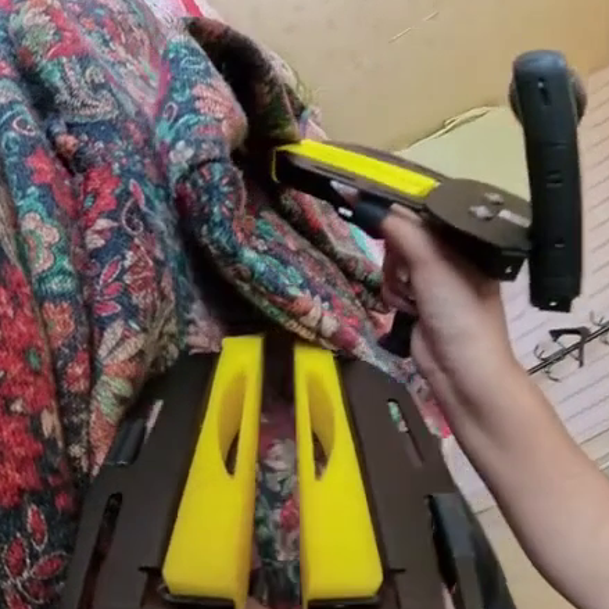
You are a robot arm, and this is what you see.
[INFO] farther item, the spot at (412, 584) vs the spot at (52, 203): the spot at (52, 203)
[INFO] camera range to the spot at (88, 96): 13.4 centimetres
[INFO] camera-to-spot at (46, 581) distance: 5.9 centimetres
[INFO] nearest pick (the spot at (47, 126), the spot at (520, 179)): the spot at (47, 126)
[INFO] depth reading for the spot at (83, 178): 12.9 centimetres
